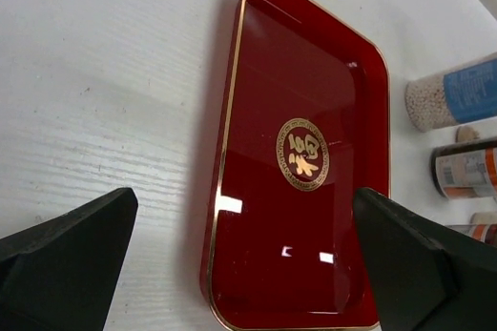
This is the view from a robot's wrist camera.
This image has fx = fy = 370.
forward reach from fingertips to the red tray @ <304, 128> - 114 millimetres
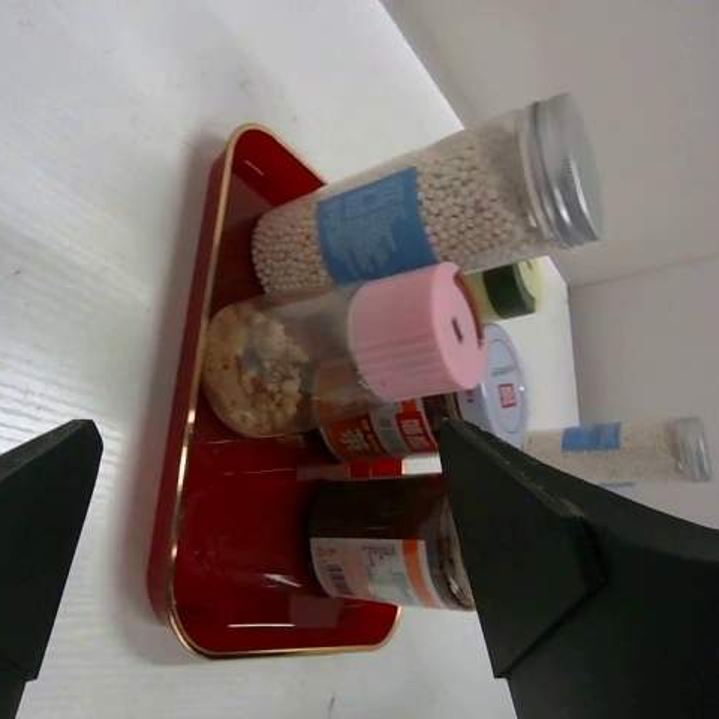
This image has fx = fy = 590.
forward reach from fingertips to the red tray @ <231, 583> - 5 millimetres
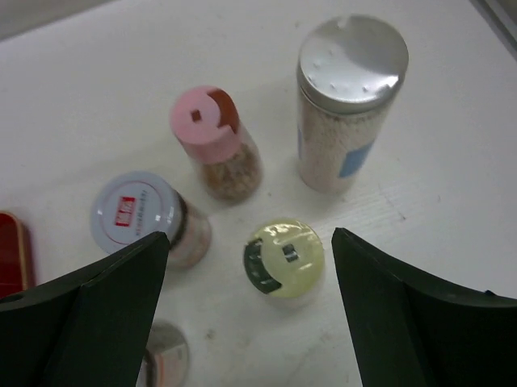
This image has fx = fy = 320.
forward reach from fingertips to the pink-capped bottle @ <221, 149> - 88 millimetres
